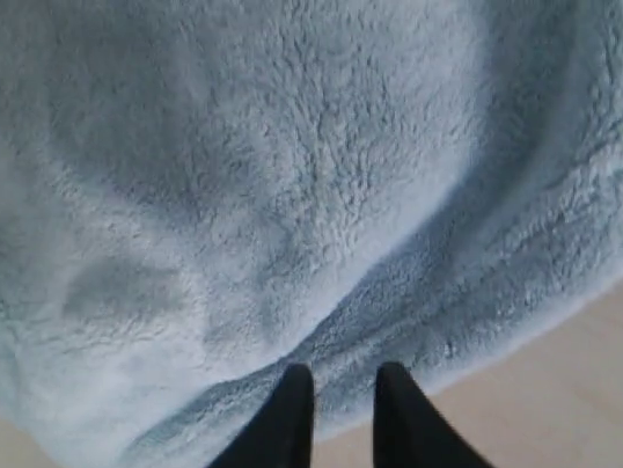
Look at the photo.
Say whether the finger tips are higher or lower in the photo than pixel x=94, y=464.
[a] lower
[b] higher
[b] higher
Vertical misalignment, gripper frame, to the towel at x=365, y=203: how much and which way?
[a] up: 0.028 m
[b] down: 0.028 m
[a] up: 0.028 m
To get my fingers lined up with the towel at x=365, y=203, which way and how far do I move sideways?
Right: 0.007 m.
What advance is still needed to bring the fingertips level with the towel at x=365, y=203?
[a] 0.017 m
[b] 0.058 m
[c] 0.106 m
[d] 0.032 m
[b] 0.058 m
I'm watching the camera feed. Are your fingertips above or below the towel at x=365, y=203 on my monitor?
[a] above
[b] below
[b] below
